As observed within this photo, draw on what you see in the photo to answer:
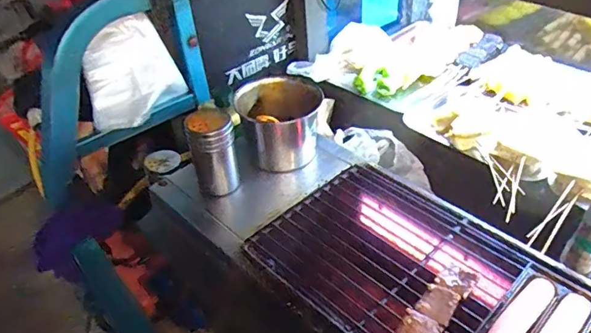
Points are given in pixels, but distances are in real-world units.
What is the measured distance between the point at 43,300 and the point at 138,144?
1.079m

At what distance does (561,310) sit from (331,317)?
242 mm

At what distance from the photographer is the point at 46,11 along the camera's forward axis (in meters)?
1.291

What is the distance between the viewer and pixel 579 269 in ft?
1.910

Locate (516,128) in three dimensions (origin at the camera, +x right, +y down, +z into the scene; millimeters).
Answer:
(390, -67, 815)

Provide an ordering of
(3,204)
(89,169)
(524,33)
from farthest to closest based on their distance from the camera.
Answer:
(3,204) > (89,169) > (524,33)

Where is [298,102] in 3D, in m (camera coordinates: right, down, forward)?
(0.004, -0.100, 0.737)

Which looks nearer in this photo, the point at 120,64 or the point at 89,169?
the point at 120,64

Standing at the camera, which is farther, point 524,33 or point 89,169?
point 89,169

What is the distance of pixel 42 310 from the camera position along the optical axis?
188.3 centimetres

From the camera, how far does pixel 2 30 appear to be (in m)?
1.528

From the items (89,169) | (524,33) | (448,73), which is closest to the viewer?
(448,73)

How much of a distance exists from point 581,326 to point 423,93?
53.3 centimetres

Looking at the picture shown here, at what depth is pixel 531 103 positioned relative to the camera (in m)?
0.839

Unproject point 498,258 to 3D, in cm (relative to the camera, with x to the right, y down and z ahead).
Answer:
(25.3, 11.5, 57.6)

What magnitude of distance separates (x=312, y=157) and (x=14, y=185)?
5.312ft

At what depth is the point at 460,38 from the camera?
3.375 ft

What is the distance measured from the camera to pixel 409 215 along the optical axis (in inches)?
24.76

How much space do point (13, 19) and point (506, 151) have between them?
1.430m

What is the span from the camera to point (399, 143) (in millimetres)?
833

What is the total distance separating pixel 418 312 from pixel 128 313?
744mm

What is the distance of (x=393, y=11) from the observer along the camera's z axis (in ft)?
3.574

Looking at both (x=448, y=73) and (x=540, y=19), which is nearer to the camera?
(x=448, y=73)
